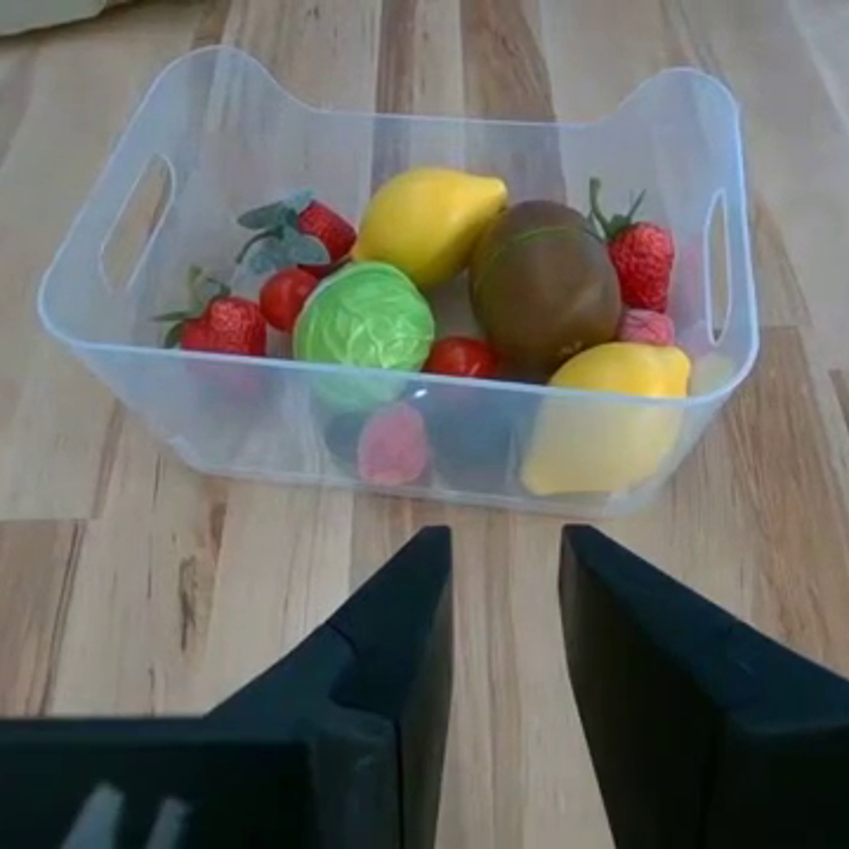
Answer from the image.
1. If something struck the tupperware on its right as seen in the photo, would the tupperware move toward the edge or the middle of the frame?
(a) the middle (b) the edge
(b) the edge
2. The tupperware would end up on which side, left or right, if the picture were turned through 180°?
(a) left (b) right
(b) right
3. If objects in the photo were listed from top to bottom, which of the tupperware or the toy produce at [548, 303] would come earlier?
(a) the toy produce (b) the tupperware
(b) the tupperware
4. If this picture were rotated 90 degrees counterclockwise, which of the tupperware or the toy produce would be further left?
(a) the tupperware (b) the toy produce
(a) the tupperware
